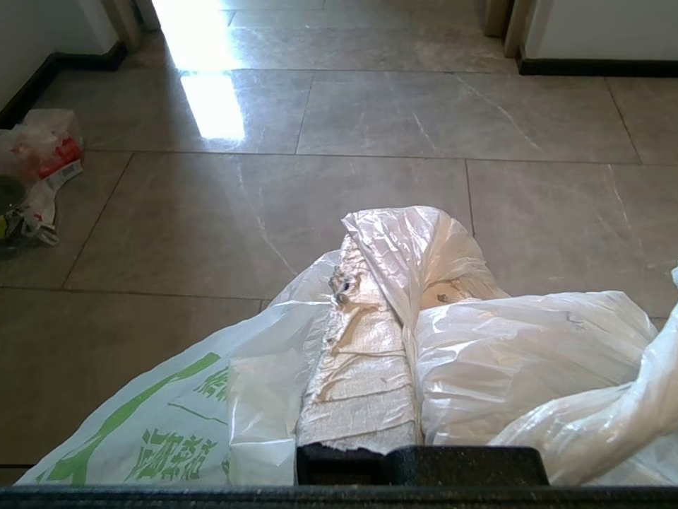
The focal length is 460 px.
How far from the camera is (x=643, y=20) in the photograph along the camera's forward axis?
1121 mm

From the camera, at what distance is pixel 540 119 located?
3.730ft

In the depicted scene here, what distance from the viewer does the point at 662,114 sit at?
1127 mm

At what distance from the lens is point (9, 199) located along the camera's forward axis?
3.139 ft

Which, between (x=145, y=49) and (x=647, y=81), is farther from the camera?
(x=145, y=49)

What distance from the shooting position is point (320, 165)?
3.540 ft

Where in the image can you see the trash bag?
(525, 368)

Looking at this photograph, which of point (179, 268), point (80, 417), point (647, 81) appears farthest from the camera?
point (647, 81)

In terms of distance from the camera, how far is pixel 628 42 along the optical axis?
1167 millimetres

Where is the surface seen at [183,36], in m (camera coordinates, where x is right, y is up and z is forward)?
(-0.506, 0.709, 1.495)

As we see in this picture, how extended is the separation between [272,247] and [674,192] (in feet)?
2.896

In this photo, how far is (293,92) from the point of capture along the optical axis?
1267 millimetres

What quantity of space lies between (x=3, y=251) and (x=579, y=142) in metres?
1.320

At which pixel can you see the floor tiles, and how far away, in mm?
(185, 212), 1014 mm

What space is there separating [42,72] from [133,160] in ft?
1.624

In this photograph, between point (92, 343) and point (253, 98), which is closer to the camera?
point (92, 343)

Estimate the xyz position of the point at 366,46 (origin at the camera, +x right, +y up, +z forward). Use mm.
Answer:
(86, 640, 1395)

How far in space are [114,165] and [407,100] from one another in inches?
30.01

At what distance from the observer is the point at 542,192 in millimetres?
988
